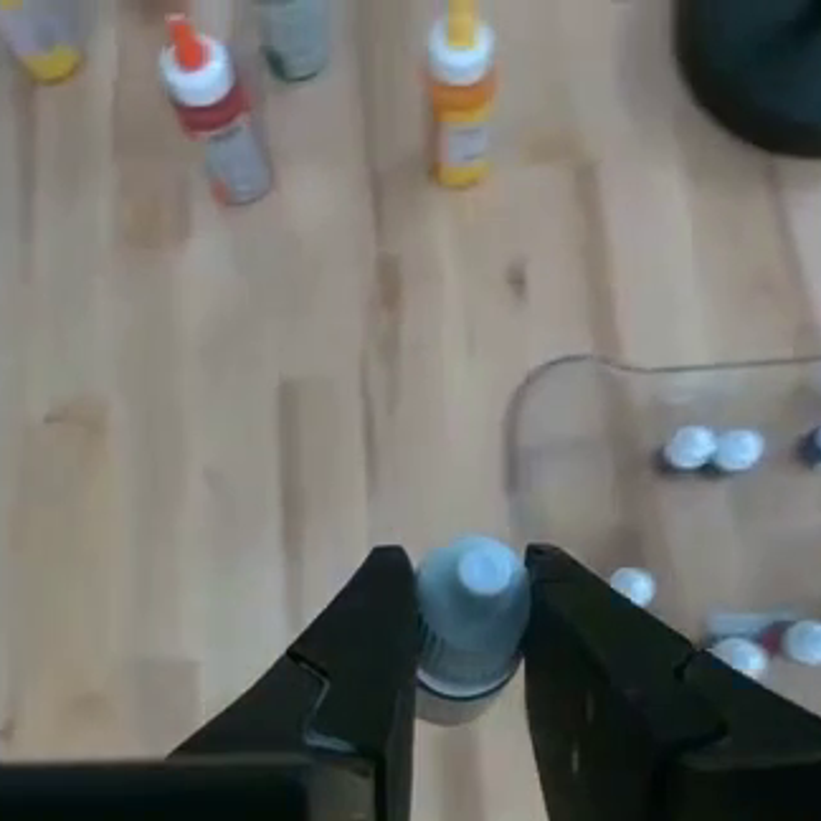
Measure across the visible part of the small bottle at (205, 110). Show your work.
Physical size ≈ 3.1 cm
Edge pixels: (180, 121), (243, 95)
Size in pixels = sqrt((243 - 180)^2 + (121 - 95)^2) = 68 px
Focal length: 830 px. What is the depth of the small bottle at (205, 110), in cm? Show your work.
Depth = focal length * physical size / size in pixels = 830 * 3.1 / 68 = 37.8 cm
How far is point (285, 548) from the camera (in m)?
0.404
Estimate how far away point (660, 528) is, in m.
0.399
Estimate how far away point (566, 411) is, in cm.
41.3
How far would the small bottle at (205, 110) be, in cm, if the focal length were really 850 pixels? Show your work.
Depth = focal length * physical size / size in pixels = 850 * 3.1 / 68 = 38.8 cm
